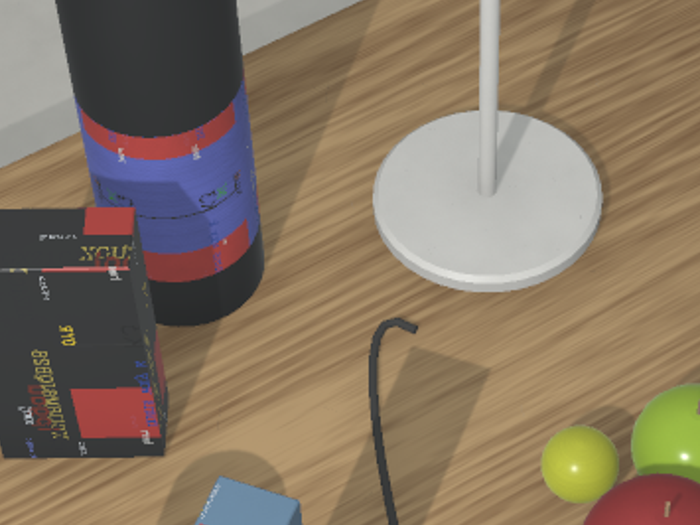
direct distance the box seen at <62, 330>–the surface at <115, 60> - 13 cm
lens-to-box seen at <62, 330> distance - 108 cm
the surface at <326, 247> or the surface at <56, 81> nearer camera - the surface at <326, 247>
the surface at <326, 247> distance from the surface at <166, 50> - 23 cm
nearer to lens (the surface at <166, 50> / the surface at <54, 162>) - the surface at <166, 50>
